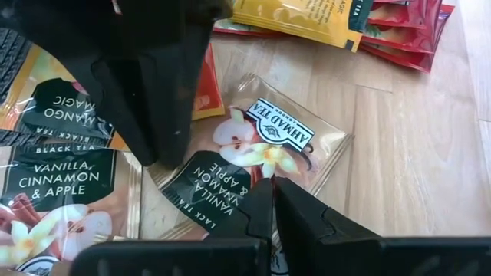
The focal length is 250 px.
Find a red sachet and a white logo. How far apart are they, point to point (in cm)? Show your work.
Red sachet: pixel (418, 60), depth ≈ 14.3 cm
White logo: pixel (281, 130), depth ≈ 14.1 cm
Gap in the image plane ≈ 9.0 cm
Depth gap = 14.3 - 14.1 = 0.2 cm
Total distance = √(gap in the image plane² + depth gap²) = √(9.0² + 0.2²) = 9.0 cm
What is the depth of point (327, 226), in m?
0.06
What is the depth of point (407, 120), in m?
0.15
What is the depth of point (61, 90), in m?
0.14
